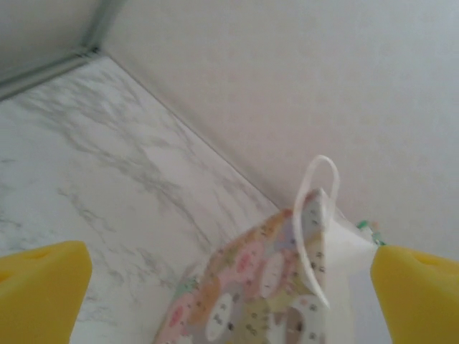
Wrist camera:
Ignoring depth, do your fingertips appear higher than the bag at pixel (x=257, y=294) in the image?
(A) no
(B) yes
B
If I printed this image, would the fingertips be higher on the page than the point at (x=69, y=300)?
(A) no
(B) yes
B
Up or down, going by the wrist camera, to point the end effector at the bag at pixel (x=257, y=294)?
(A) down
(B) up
A
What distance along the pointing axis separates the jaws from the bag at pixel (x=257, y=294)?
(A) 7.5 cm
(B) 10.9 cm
B
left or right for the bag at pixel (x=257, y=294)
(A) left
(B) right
B
